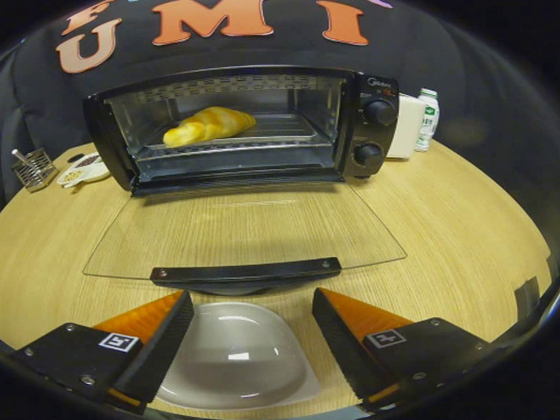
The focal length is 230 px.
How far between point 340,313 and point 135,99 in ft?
1.269

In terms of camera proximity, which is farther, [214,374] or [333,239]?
[333,239]

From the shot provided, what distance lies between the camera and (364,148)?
0.897 feet

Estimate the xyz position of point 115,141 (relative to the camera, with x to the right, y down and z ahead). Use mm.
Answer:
(-207, -105, 234)

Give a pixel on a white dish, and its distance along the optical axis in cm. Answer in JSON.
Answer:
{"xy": [238, 363], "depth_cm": 12.8}

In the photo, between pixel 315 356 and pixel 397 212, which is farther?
pixel 397 212

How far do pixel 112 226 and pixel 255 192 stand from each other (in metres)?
0.201

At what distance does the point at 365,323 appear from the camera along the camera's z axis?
0.323 ft

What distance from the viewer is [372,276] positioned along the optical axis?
20.7 cm

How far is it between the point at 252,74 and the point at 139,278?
0.898ft

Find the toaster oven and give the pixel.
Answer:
(245, 127)

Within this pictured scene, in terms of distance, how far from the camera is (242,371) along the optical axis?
12.3cm

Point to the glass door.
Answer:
(245, 231)

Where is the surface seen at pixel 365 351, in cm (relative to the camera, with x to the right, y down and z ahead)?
(3.7, 6.5, 7.4)

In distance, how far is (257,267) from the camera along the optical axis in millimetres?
166

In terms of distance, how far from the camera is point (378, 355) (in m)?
0.066

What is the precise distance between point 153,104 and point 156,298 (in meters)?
0.379

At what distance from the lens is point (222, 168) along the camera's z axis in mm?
300

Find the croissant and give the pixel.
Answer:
(209, 125)

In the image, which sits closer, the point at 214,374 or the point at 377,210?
the point at 214,374

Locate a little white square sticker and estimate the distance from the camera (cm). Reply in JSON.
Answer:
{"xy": [119, 341], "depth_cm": 6.4}

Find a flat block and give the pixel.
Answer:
[74, 356]

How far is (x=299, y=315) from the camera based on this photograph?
0.174 meters
